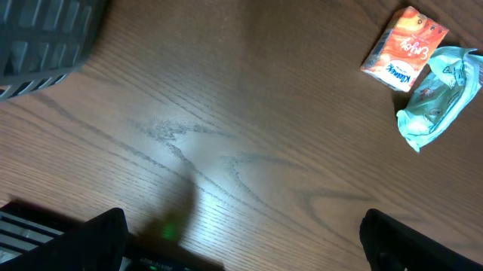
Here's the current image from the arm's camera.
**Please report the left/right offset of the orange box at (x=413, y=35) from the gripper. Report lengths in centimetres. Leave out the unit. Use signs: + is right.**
17.7

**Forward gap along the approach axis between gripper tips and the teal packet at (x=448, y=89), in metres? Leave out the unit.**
0.192

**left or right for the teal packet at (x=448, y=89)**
right

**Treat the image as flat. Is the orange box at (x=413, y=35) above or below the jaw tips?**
above

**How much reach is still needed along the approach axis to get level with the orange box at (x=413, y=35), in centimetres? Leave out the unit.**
20.2

